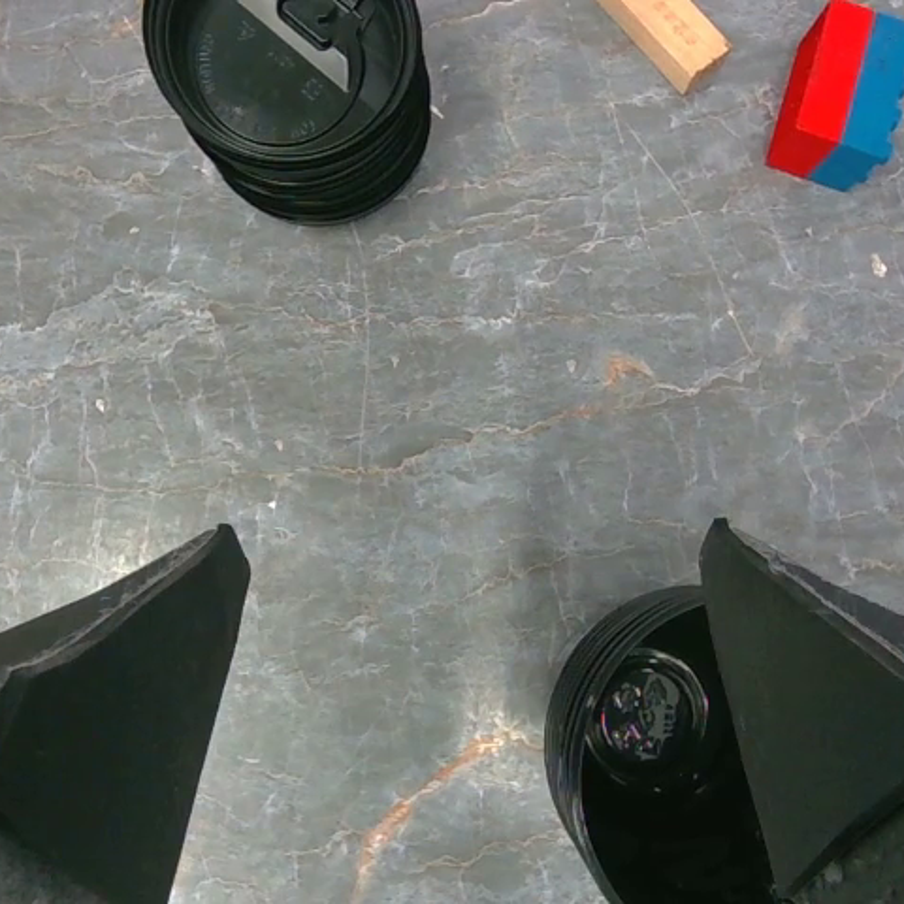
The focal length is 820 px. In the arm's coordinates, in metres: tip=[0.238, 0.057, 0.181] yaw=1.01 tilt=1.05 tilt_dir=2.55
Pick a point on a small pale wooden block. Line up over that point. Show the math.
Small pale wooden block: pixel (680, 55)
Where the gripper would land: (452, 570)
Offset right in the picture ~ 0.096 m
Offset up in the picture ~ 0.218 m
Picture right, in the arm's axes = (cos(yaw), sin(yaw)) = (cos(1.01), sin(1.01)) = (0.532, 0.847)
Picture up, in the arm's axes = (-sin(yaw), cos(yaw)) = (-0.847, 0.532)
Move = offset right * picture right + offset up * picture up = 0.096 * (0.532, 0.847) + 0.218 * (-0.847, 0.532) = (-0.134, 0.197) m
New position = tip + move = (0.238, 0.057) + (-0.134, 0.197) = (0.104, 0.254) m
Length of the move = sqrt((-0.134)**2 + 0.197**2) = 0.238 m
Lined up before the move (within 0.02 m)? 0.238 >= 0.02, so no
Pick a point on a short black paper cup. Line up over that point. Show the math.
Short black paper cup: pixel (641, 752)
Where the gripper would land: (452, 570)
Offset right in the picture ~ 0.065 m
Offset up in the picture ~ -0.063 m
Picture right, in the arm's axes = (cos(yaw), sin(yaw)) = (cos(1.01), sin(1.01)) = (0.532, 0.847)
Picture up, in the arm's axes = (-sin(yaw), cos(yaw)) = (-0.847, 0.532)
Move = offset right * picture right + offset up * picture up = 0.065 * (0.532, 0.847) + (-0.063) * (-0.847, 0.532) = (0.088, 0.022) m
New position = tip + move = (0.238, 0.057) + (0.088, 0.022) = (0.326, 0.079) m
Length of the move = sqrt(0.088**2 + 0.022**2) = 0.091 m
Lined up before the move (within 0.02 m)? 0.091 >= 0.02, so no
